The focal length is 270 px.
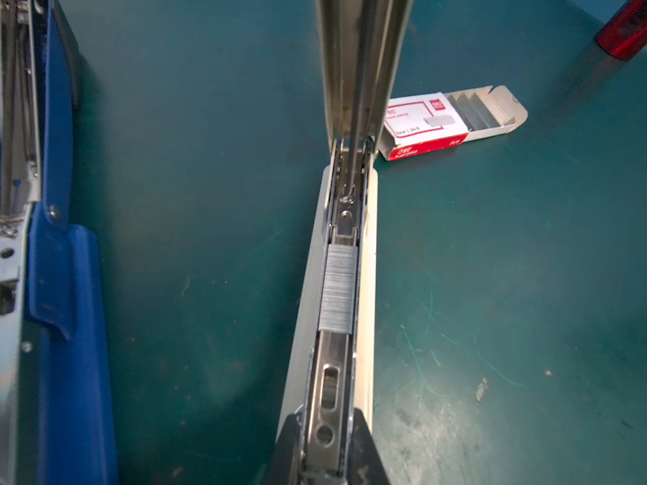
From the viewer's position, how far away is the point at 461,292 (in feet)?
0.486

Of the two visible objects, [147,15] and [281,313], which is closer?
[281,313]

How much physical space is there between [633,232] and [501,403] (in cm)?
17.5

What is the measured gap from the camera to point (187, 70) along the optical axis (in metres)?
0.179

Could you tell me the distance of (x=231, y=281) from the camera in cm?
12.5

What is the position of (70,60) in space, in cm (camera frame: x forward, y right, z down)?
(15.3, -13.7, -9.2)

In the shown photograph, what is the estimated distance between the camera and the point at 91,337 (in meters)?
0.098

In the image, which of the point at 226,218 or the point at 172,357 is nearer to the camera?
the point at 172,357

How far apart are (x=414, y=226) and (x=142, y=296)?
14.3 centimetres

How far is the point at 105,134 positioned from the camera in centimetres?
14.7

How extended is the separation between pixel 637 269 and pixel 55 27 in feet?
1.205

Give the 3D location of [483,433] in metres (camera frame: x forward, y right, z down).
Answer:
(0.118, 0.073, 0.081)

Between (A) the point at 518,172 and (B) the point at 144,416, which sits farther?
(A) the point at 518,172

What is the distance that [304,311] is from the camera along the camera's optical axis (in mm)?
121

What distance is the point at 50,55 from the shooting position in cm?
13.3

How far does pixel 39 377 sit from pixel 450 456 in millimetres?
154

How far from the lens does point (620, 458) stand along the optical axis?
12.5cm

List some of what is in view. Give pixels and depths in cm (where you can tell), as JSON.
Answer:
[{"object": "cream stapler", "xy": [370, 260]}, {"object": "blue stapler", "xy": [54, 273], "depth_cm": 9.6}]
